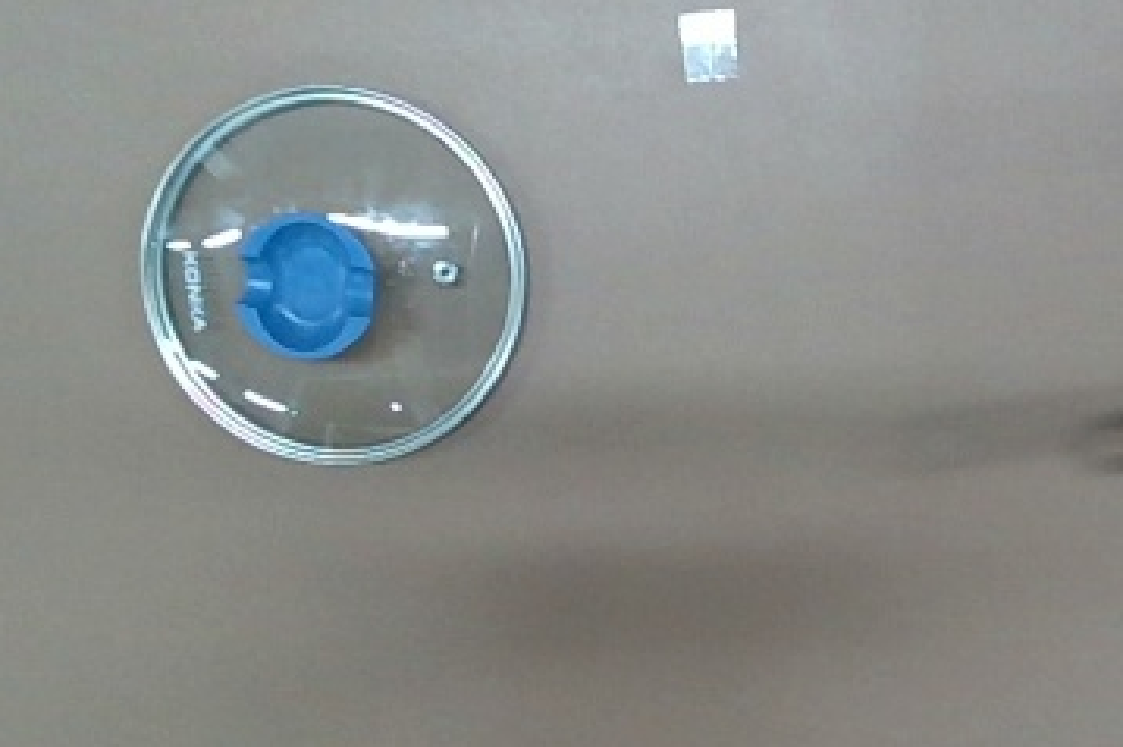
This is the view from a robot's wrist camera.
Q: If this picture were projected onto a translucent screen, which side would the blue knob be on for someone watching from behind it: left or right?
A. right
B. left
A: A.
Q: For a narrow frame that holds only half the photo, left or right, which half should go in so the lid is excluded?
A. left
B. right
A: B.
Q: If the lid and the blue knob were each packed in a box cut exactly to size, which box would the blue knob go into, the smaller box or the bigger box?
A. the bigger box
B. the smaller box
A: B.
